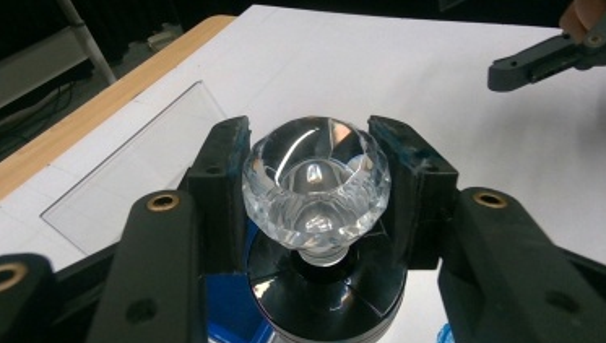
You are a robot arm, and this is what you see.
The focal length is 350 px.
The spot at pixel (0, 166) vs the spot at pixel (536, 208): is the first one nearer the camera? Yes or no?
no
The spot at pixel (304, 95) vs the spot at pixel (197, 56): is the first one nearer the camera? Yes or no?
yes
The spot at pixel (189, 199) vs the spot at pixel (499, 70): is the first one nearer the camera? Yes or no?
yes
